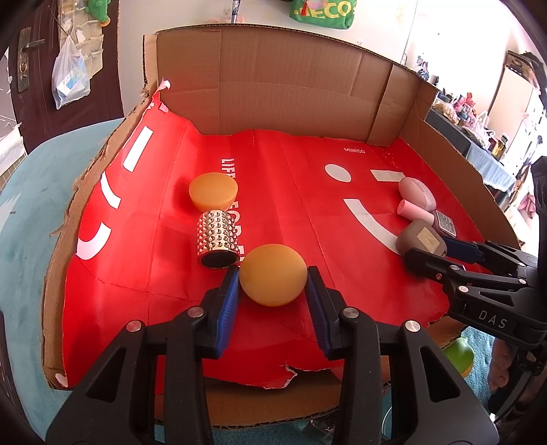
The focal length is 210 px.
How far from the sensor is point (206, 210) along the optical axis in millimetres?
145

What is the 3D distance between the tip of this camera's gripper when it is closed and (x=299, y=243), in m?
0.032

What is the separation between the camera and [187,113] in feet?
0.679

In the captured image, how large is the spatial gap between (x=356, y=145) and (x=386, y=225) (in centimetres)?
14.7

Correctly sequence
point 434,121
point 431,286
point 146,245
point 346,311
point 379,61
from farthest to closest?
1. point 434,121
2. point 379,61
3. point 431,286
4. point 146,245
5. point 346,311

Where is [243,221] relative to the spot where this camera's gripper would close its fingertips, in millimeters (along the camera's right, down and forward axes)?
(-21, -33, 26)

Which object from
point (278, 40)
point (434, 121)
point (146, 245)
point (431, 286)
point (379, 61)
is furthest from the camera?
point (434, 121)

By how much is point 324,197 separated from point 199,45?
20.0 cm

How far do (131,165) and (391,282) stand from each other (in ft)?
0.707

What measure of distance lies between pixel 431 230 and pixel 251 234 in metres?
0.166

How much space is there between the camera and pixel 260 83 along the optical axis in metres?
0.199

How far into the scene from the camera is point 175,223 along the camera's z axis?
0.443 ft

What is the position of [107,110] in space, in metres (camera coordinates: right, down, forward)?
(-0.931, -0.611, 0.803)

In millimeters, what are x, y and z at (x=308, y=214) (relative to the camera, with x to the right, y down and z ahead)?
(29, -3, 168)

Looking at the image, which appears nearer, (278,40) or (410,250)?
(410,250)

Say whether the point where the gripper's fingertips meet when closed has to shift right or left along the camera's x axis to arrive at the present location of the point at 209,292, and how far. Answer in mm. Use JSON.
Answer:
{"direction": "left", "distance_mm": 30}

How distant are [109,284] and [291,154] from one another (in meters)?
0.204

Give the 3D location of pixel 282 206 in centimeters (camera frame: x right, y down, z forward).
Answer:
(0.9, -1.0, 16.9)

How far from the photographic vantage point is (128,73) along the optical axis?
31.93 inches

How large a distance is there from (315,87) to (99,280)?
27.0 centimetres

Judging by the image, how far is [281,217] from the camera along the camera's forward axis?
0.161 meters

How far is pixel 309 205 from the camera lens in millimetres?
175

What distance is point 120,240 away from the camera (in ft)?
0.331

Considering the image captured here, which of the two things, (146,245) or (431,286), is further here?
(431,286)

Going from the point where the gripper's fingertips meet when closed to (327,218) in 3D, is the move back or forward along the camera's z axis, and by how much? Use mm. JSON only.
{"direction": "forward", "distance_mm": 38}

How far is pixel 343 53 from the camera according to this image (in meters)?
0.178
